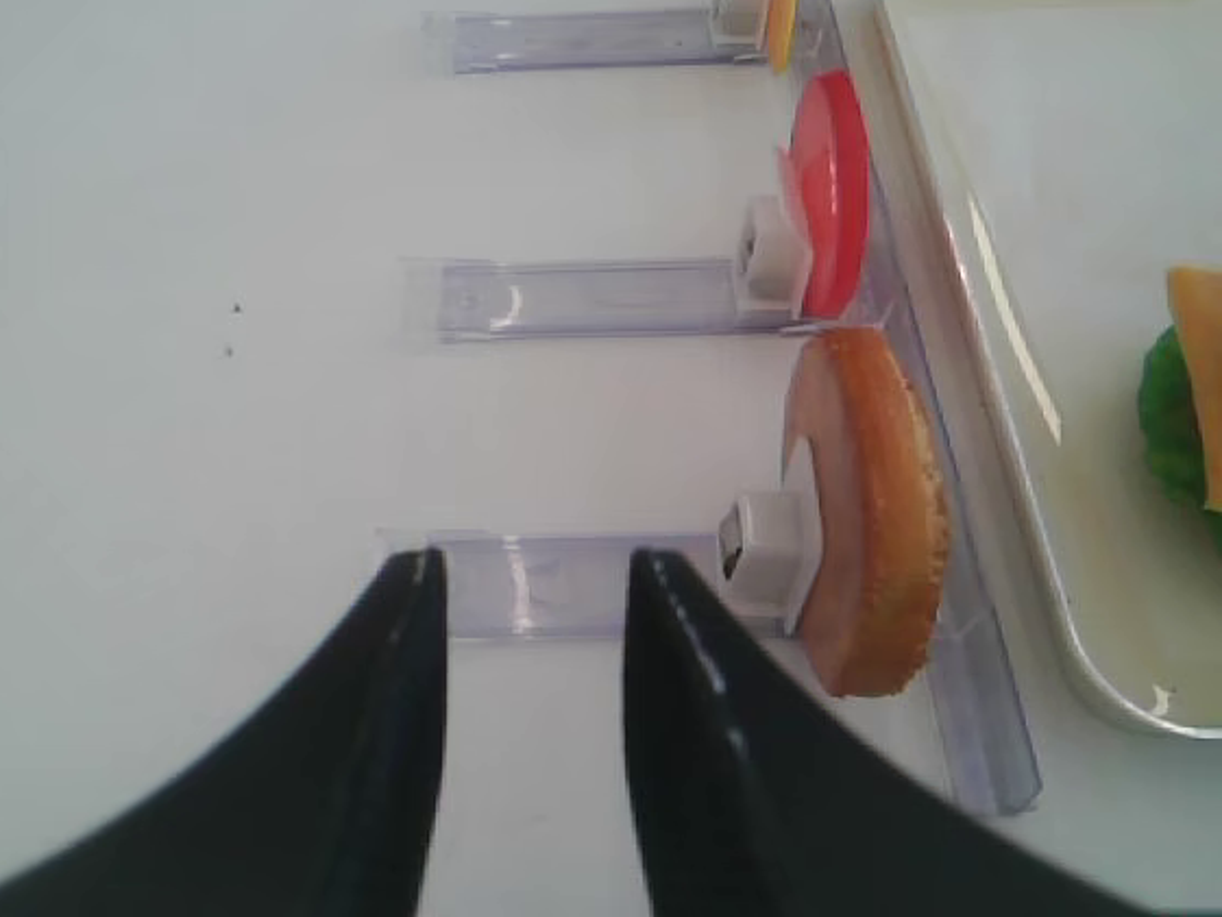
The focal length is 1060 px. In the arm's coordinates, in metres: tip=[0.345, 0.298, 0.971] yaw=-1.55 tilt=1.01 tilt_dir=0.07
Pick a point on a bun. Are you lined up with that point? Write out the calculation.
Bun: at (852, 399)
Spot straight below the gripper: (583, 885)
Error right in the image ≈ 0.065 m
Error up in the image ≈ 0.078 m
Image right, in the arm's axes = (cos(yaw), sin(yaw)) = (cos(-1.55), sin(-1.55)) = (0.021, -1.000)
Image up, in the arm's axes = (-sin(yaw), cos(yaw)) = (1.000, 0.021)
Move = error right × image right + error up × image up = 0.065 × (0.021, -1.000) + 0.078 × (1.000, 0.021) = (0.079, -0.063) m
New position = tip + move = (0.345, 0.298) + (0.079, -0.063) = (0.424, 0.235) m
Length of the move = √(0.079² + (-0.063)²) = 0.101 m
Lined up (within 0.02 m)? 0.101 ≥ 0.02, so no
